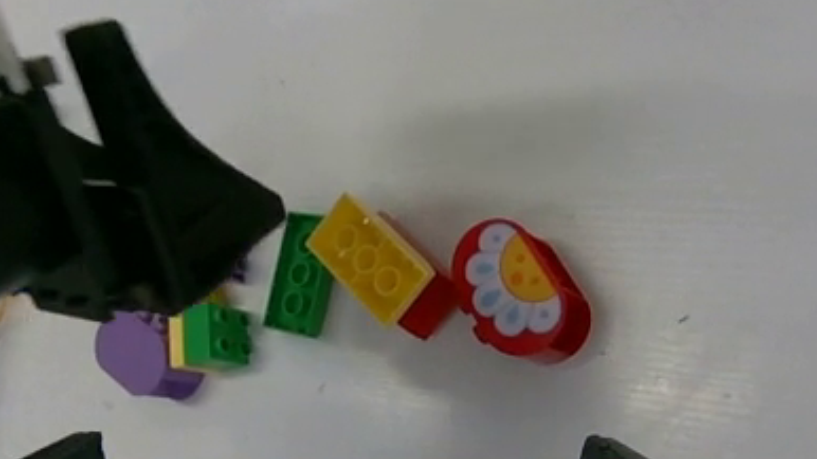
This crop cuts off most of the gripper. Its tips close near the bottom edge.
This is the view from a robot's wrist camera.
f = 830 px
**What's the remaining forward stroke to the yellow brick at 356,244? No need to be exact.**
20 cm

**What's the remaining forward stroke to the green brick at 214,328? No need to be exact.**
21 cm

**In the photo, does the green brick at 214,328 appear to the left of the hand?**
yes

